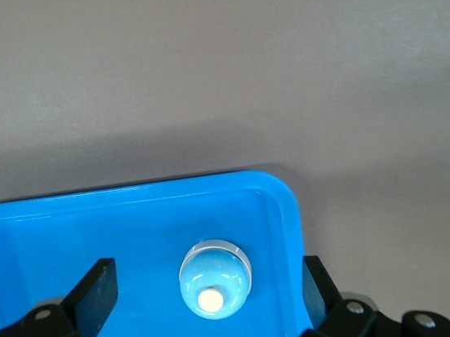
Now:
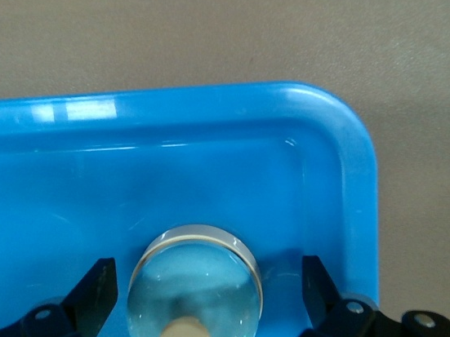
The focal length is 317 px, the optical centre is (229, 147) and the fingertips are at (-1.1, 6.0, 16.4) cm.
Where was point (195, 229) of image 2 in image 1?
[212, 242]
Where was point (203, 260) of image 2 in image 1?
[217, 259]
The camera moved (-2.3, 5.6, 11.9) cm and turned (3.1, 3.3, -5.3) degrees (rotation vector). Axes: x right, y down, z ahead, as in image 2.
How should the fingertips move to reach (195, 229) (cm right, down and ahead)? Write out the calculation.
Same point in image 1: (212, 242)
Lens distortion: small
Without the rotation = (212, 242) rotated by (-3.1, -3.3, 5.3) degrees = (183, 259)
Parallax in y = 259 - 229 = 30 px
Pixels from centre = 259 - 147 = 112 px
Depth = (focal length * move down - pixels from centre * move ahead) / parallax = (317 * 5.6 - 112 * 11.9) / 30 = (1775.2 - 1332.8) / 30 = 442.4 / 30 = 14.7 cm
Right of the camera = (x - centre x) * depth / focal length = (195 - 229) * 14.7 / 317 = -1.6 cm
Down from the camera = (y - centre y) * depth / focal length = (229 - 147) * 14.7 / 317 = 3.8 cm
From the fingertips = (right, down, depth) - fingertips = (-1.6, 3.8, 14.7) - (-1.1, 6.0, 16.4) = (-0.5, -2.2, -1.7) cm
Between the fingers? no
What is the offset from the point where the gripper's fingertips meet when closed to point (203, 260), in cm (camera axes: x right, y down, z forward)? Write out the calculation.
Same point in image 1: (217, 259)
Lens distortion: small
Without the rotation = (217, 259) rotated by (-3.1, -3.3, 5.3) degrees = (187, 277)
Parallax in y = 277 - 260 = 17 px
Pixels from centre = 277 - 147 = 130 px
Depth = (focal length * move down - pixels from centre * move ahead) / parallax = (317 * 5.6 - 130 * 11.9) / 17 = (1775.2 - 1547) / 17 = 228.2 / 17 = 13.4 cm
Right of the camera = (x - centre x) * depth / focal length = (203 - 229) * 13.4 / 317 = -1.1 cm
Down from the camera = (y - centre y) * depth / focal length = (260 - 147) * 13.4 / 317 = 4.8 cm
From the fingertips = (right, down, depth) - fingertips = (-1.1, 4.8, 13.4) - (-1.1, 6.0, 16.4) = (0.0, -1.2, -3.0) cm
Between the fingers? maybe
